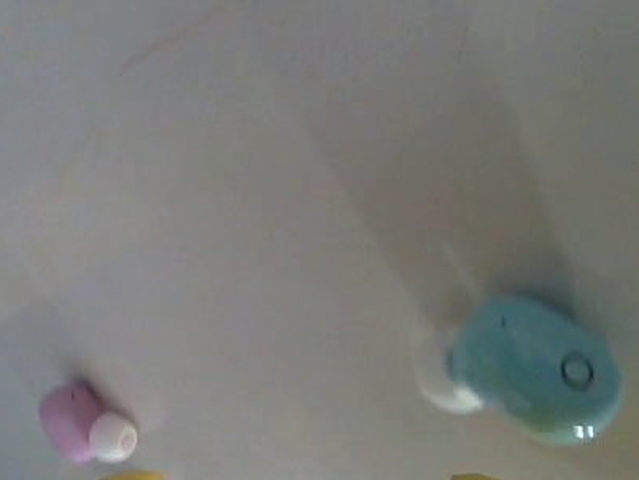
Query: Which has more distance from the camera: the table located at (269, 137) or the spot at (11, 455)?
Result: The spot at (11, 455)
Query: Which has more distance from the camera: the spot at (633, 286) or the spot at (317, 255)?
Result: The spot at (317, 255)
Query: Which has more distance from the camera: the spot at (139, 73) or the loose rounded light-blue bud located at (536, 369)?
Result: The spot at (139, 73)
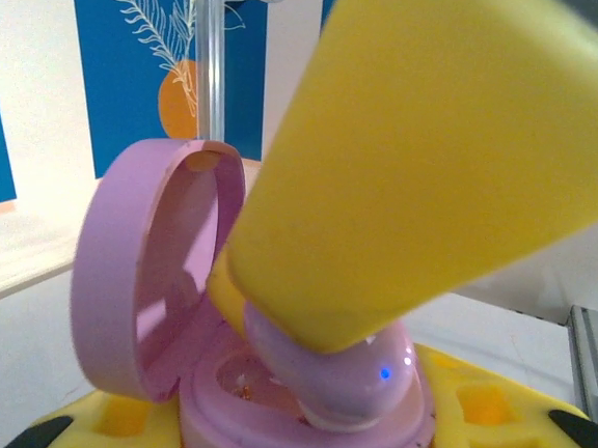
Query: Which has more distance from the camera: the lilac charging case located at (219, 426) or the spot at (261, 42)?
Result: The spot at (261, 42)
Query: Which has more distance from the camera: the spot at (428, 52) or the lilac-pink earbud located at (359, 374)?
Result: The lilac-pink earbud located at (359, 374)
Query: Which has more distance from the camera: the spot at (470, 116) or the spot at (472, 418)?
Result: The spot at (472, 418)
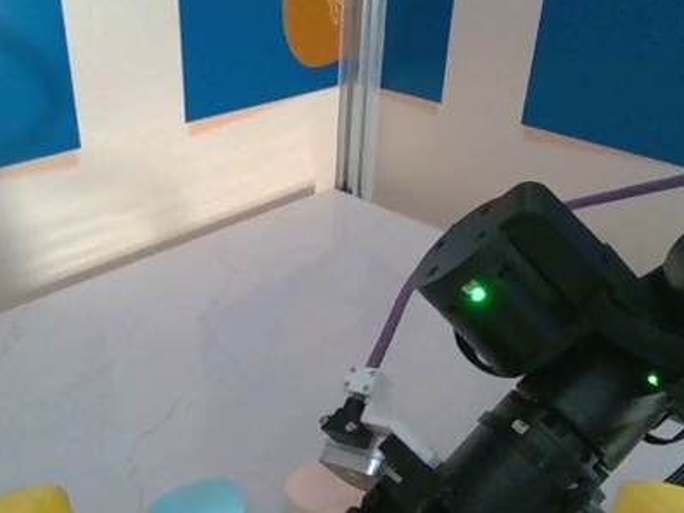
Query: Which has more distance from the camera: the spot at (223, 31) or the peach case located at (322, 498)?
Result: The spot at (223, 31)
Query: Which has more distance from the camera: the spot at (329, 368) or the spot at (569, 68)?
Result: The spot at (569, 68)
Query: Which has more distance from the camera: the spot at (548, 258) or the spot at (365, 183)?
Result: The spot at (365, 183)
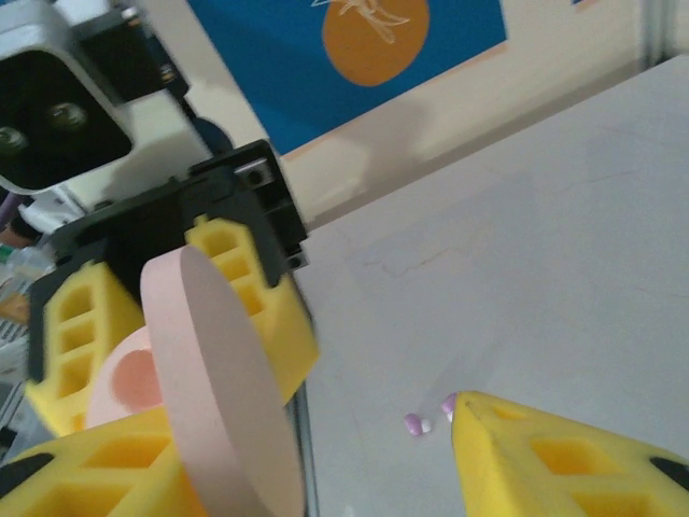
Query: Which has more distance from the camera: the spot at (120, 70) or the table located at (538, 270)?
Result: The table located at (538, 270)
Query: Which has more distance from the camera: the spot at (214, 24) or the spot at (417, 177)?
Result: The spot at (417, 177)
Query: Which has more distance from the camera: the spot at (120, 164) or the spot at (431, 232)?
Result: The spot at (431, 232)
